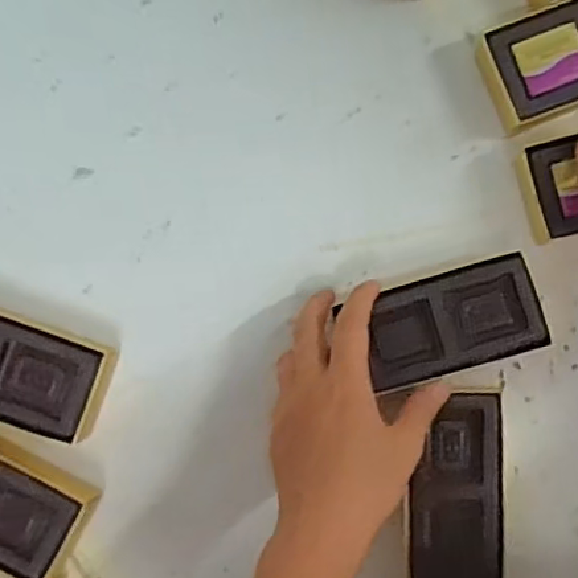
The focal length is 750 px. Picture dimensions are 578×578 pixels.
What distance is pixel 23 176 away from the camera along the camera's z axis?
47.6 centimetres

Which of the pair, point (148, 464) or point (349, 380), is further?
point (148, 464)

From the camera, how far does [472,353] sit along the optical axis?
414 mm

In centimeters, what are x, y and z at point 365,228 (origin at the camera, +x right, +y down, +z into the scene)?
(4.7, -3.6, 45.3)

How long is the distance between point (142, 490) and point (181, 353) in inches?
3.36

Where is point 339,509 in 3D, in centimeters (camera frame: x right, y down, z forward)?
(2.4, 10.4, 34.8)

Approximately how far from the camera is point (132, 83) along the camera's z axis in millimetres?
470

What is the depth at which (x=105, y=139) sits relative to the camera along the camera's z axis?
1.546 feet

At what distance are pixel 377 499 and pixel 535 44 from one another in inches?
10.44

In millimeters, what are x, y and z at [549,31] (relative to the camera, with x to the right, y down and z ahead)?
(147, -145, 417)

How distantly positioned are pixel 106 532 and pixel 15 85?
0.872ft

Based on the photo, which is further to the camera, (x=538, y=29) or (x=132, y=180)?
(x=132, y=180)

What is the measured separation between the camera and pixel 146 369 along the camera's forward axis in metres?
0.462

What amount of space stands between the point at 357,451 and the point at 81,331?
191 millimetres

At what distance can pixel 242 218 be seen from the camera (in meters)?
0.460

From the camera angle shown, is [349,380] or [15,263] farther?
[15,263]

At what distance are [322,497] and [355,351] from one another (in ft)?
0.253

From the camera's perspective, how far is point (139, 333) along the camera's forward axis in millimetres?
463

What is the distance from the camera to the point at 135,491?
0.462m

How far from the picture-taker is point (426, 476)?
1.370 feet

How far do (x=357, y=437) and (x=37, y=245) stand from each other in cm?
22.9
